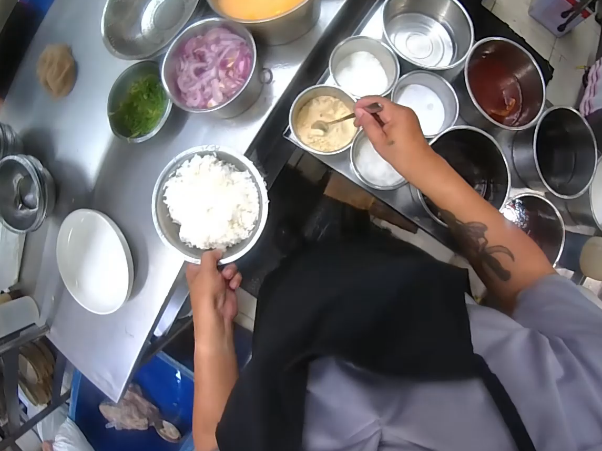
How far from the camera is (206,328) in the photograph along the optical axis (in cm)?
41.8

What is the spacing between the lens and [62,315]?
0.67 metres

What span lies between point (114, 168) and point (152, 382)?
1.35m

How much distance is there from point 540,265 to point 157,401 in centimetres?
190.7

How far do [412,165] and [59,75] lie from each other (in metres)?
0.78

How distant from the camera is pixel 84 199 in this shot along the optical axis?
0.61 m

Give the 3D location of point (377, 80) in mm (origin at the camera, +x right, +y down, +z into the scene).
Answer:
(151, -283, 583)

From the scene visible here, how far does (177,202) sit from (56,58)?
53.7cm

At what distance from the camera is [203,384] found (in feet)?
1.34

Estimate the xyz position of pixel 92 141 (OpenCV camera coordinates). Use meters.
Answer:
(-0.452, -0.169, 0.582)

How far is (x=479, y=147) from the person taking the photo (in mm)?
565

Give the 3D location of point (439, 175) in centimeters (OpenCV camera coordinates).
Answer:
(17.5, -6.1, 38.1)

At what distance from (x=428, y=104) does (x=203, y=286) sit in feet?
1.68

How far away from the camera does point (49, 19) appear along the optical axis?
0.56m

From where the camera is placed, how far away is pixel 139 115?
534 millimetres

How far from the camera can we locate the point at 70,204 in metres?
0.62

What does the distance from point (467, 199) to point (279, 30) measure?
423 millimetres

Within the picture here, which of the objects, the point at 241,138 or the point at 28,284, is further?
the point at 28,284

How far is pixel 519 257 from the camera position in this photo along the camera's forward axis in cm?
34.9
